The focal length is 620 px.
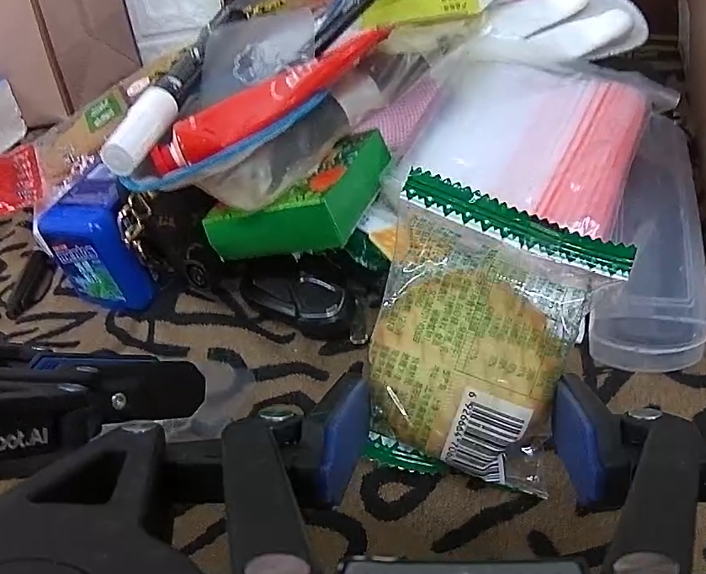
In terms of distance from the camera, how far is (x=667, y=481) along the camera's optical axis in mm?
71

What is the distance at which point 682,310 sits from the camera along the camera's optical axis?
0.19m

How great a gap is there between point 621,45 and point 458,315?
0.25 meters

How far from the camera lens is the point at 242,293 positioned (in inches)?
10.76

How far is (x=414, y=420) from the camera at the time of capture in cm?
14.0

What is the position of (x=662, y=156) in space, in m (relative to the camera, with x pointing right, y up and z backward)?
(0.139, 0.059, -0.255)

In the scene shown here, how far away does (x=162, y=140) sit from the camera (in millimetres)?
249

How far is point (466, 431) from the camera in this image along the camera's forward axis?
13.5 cm

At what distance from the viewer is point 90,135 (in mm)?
345

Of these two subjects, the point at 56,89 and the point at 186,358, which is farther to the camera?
the point at 56,89

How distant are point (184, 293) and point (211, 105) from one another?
8.7cm

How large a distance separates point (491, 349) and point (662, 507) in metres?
0.07

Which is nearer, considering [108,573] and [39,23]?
[108,573]

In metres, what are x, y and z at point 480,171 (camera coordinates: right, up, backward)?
(0.050, 0.046, -0.242)

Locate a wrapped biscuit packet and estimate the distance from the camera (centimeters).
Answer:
(473, 348), 13.4 centimeters

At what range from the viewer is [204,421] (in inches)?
8.95

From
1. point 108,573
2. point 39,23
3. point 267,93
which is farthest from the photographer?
point 39,23

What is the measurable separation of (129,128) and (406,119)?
0.388ft
